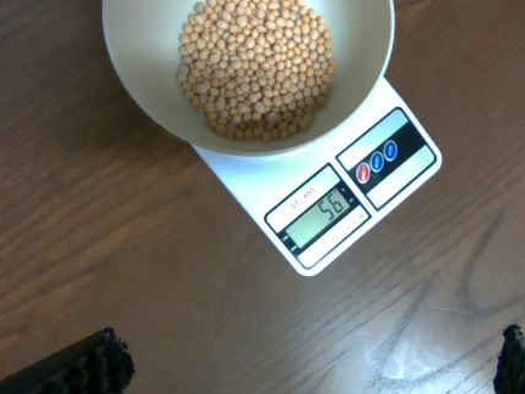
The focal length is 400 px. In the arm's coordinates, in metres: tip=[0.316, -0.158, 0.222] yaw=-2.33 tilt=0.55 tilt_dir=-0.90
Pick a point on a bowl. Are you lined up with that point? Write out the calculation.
Bowl: pixel (141, 22)
Where the gripper would land: (290, 284)
Offset right in the image ~ -0.100 m
Offset up in the image ~ 0.170 m
Image right, in the arm's axes = (cos(yaw), sin(yaw)) = (cos(-2.33), sin(-2.33)) = (-0.688, -0.725)
Image up, in the arm's axes = (-sin(yaw), cos(yaw)) = (0.725, -0.688)
Move = offset right * image right + offset up * image up = -0.100 * (-0.688, -0.725) + 0.170 * (0.725, -0.688) = (0.192, -0.044) m
Target = tip + move = (0.316, -0.158) + (0.192, -0.044) = (0.508, -0.202) m
Distance to move = sqrt(0.192**2 + (-0.044)**2) = 0.197 m
Lined up (within 0.02 m)? 0.197 >= 0.02, so no
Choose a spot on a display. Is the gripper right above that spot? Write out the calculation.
Display: pixel (331, 207)
Where the gripper would land: (290, 284)
Offset right in the image ~ 0.030 m
Offset up in the image ~ 0.061 m
Image right, in the arm's axes = (cos(yaw), sin(yaw)) = (cos(-2.33), sin(-2.33)) = (-0.688, -0.725)
Image up, in the arm's axes = (-sin(yaw), cos(yaw)) = (0.725, -0.688)
Move = offset right * image right + offset up * image up = 0.030 * (-0.688, -0.725) + 0.061 * (0.725, -0.688) = (0.024, -0.064) m
Target = tip + move = (0.316, -0.158) + (0.024, -0.064) = (0.340, -0.222) m
Distance to move = sqrt(0.024**2 + (-0.064)**2) = 0.068 m
Lined up (within 0.02 m)? 0.068 >= 0.02, so no
